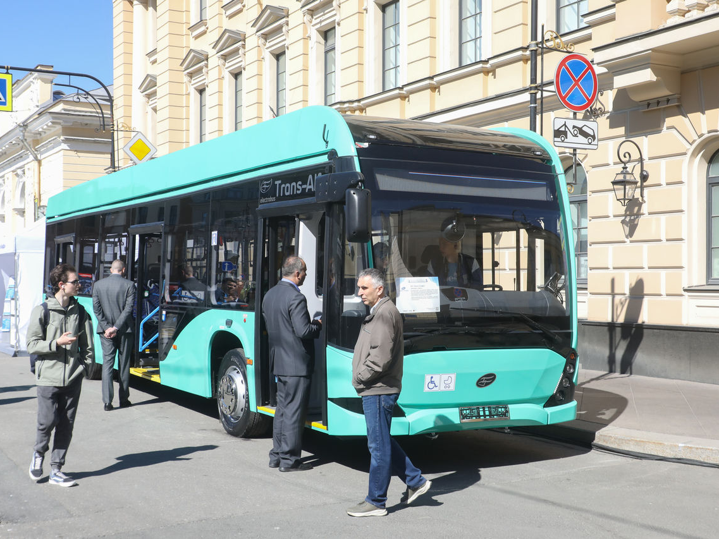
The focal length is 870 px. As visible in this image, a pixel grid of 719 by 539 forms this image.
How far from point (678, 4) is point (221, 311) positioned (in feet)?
26.1

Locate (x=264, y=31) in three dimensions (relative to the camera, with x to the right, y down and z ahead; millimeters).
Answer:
(-2726, -6832, 25009)

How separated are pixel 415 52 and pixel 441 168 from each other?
11.8 metres

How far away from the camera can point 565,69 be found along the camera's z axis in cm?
1161

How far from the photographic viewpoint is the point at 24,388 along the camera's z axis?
13.0 meters

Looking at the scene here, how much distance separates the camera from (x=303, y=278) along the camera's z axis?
7463 mm

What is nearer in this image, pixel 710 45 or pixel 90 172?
pixel 710 45

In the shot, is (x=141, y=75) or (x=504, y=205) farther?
(x=141, y=75)

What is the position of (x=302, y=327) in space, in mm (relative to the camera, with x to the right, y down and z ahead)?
(-471, 482, 7201)

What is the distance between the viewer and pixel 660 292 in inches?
521

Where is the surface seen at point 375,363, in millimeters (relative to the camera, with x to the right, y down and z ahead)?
(109, 642, 5968)

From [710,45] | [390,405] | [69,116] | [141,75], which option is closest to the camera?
[390,405]

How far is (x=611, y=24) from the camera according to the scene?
1386cm

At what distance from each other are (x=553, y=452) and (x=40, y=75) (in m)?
40.7

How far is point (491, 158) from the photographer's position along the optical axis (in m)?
7.59

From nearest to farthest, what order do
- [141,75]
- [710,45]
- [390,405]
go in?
1. [390,405]
2. [710,45]
3. [141,75]

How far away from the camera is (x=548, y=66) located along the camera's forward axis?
50.0 ft

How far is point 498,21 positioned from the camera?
16.2 metres

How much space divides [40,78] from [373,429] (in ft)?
139

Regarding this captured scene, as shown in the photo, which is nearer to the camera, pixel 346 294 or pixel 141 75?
pixel 346 294

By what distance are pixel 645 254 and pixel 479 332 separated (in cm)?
733

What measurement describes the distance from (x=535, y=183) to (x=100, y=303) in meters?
6.04

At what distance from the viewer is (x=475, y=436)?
30.4 feet
